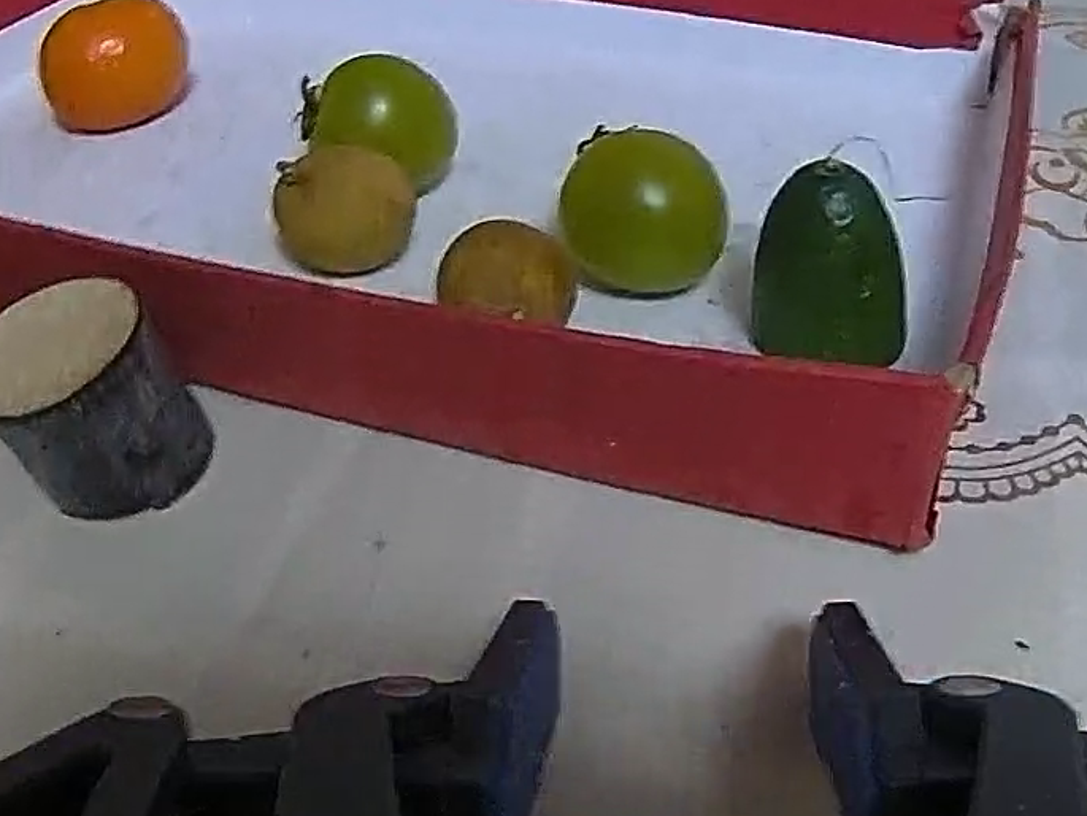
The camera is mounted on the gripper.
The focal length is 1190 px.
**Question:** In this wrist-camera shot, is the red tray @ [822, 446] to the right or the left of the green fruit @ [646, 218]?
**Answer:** Right.

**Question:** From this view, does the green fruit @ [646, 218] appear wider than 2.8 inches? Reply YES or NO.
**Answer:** NO.

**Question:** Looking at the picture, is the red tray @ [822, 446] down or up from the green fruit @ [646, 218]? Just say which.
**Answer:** Down.

